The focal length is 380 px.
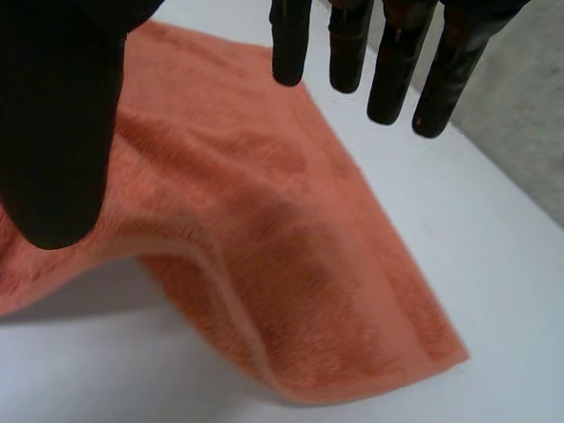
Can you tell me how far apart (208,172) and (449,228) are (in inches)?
11.60

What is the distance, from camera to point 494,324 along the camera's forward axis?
38.4cm

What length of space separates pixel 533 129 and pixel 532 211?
5.12 inches

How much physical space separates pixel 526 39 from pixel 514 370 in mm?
491

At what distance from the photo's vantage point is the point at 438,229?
0.434m

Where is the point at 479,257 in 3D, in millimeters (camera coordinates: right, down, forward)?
(229, 53, 437)

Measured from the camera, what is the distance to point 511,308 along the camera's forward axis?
408mm

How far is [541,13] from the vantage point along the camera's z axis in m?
0.555

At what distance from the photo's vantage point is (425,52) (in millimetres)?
682

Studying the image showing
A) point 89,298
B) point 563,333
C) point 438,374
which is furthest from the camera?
point 563,333

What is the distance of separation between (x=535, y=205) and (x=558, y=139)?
104 millimetres

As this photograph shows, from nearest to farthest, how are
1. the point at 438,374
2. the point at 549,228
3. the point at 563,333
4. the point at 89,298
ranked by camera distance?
the point at 89,298 → the point at 438,374 → the point at 563,333 → the point at 549,228

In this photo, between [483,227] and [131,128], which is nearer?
[131,128]

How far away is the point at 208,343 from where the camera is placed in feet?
0.815

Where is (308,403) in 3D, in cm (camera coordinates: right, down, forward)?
(1.8, 13.0, 25.4)

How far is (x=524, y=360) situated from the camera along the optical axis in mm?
372

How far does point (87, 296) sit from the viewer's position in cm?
23.4

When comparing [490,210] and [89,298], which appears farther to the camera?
[490,210]

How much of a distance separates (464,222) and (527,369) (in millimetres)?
172

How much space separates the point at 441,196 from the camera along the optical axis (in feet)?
1.569

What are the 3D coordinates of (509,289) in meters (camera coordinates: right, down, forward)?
(0.256, 0.088, 0.425)

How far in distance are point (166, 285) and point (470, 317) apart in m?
0.296

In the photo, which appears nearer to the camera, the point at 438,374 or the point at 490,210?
the point at 438,374
